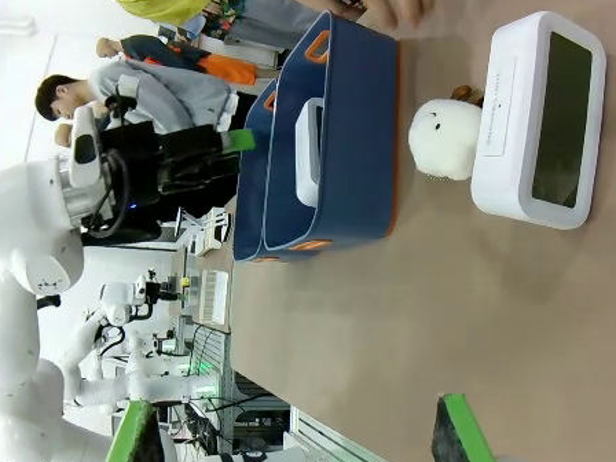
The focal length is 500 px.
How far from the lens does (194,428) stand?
96.05 inches

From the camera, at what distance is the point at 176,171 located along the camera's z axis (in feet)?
1.770

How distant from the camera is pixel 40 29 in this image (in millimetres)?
4802

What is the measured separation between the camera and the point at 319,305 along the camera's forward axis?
2.371ft

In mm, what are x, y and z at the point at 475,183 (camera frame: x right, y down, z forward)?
(109, -32, 314)

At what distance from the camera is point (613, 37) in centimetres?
28.4

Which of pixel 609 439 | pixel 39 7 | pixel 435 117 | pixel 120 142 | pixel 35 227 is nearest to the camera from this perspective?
pixel 609 439

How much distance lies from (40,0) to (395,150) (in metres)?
5.369

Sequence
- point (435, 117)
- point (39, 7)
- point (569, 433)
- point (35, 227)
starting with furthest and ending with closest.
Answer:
point (39, 7) > point (35, 227) > point (435, 117) > point (569, 433)

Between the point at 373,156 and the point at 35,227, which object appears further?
the point at 373,156

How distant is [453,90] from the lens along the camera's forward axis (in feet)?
1.533

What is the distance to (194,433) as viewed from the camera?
96.15 inches

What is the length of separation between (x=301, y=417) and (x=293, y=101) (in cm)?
76.3

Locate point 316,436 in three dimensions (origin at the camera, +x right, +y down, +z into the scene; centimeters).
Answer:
(1.7, 45.2, 103.1)

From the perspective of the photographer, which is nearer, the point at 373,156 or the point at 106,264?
the point at 373,156

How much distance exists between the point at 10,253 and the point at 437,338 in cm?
45.3

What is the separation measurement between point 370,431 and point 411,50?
1.465 feet

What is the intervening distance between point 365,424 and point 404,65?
42.8 centimetres

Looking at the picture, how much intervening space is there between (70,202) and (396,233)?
352 mm

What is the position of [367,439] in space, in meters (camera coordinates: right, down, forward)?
(0.068, 0.241, 0.539)

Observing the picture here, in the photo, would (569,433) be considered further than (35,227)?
No

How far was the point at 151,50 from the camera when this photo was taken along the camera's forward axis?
10.718 ft

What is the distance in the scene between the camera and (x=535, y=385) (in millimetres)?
323
